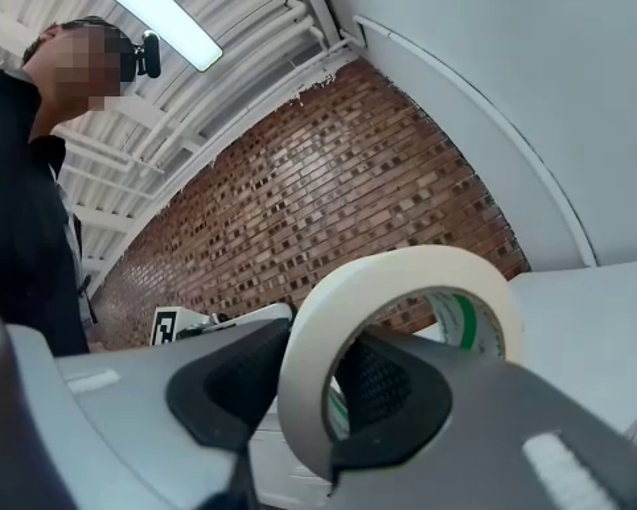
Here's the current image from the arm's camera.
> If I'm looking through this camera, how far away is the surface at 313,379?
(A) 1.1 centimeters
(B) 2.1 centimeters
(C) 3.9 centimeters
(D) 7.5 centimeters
D
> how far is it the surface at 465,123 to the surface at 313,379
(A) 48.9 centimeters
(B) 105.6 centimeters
B
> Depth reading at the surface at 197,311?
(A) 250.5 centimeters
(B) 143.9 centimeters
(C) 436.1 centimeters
B
